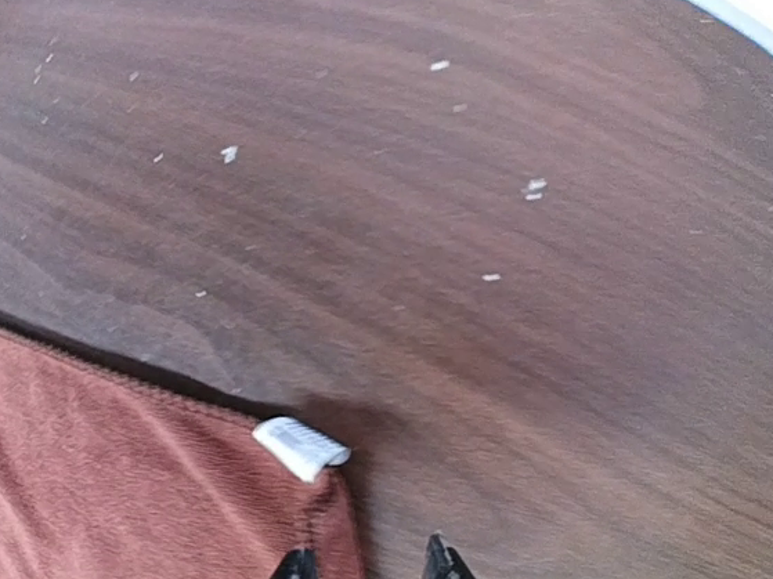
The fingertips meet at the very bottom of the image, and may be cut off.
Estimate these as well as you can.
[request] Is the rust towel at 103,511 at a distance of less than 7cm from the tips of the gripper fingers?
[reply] no
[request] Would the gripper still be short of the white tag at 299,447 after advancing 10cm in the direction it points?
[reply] no
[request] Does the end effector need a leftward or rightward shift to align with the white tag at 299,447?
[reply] left
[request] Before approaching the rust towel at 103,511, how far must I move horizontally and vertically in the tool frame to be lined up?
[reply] left 11.3cm and down 5.6cm
